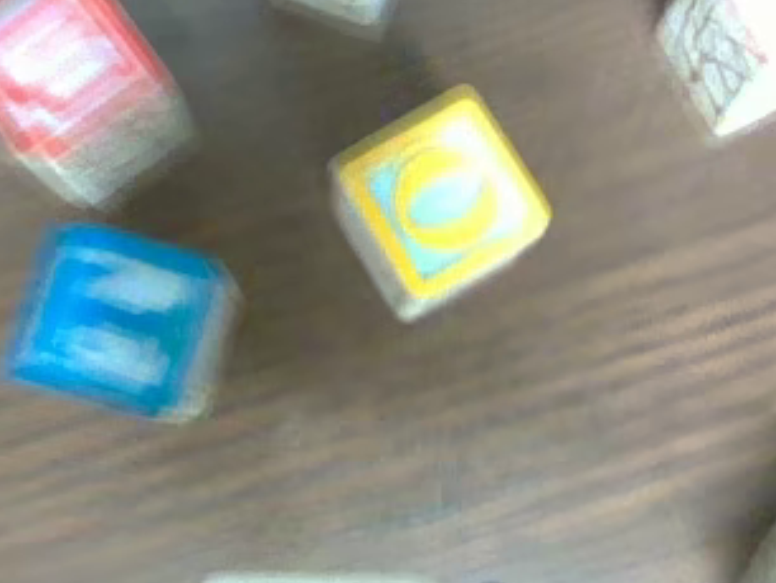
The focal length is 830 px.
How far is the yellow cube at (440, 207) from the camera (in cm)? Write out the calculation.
Physical size ≈ 3.4 cm
Endpoints: (391, 127), (484, 278)
Size in pixels = √((484 - 391)² + (278 - 127)²) = 177 px
Distance = focal length × physical size / size in pixels = 830 × 3.4 / 177 = 15.9 cm
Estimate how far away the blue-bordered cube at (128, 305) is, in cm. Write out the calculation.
Physical size ≈ 3.2 cm
Endpoints: (101, 405), (147, 239)
Size in pixels = √((147 - 101)² + (405 - 239)²) = 172 px
Distance = focal length × physical size / size in pixels = 830 × 3.2 / 172 = 15.4 cm
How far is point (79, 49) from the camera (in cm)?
15.9
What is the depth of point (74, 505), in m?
0.181
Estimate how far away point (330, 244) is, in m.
0.185
